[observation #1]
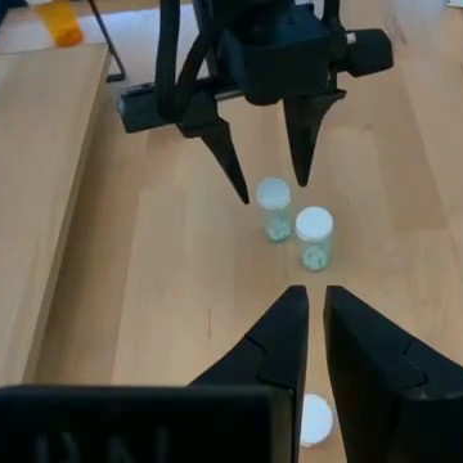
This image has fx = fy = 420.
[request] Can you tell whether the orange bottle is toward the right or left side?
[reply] left
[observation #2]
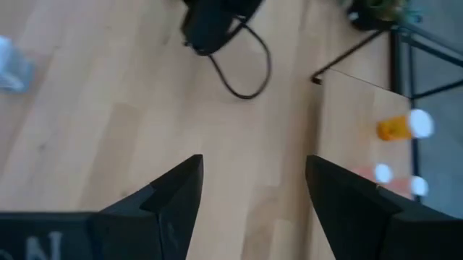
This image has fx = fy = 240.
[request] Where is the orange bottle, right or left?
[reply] right
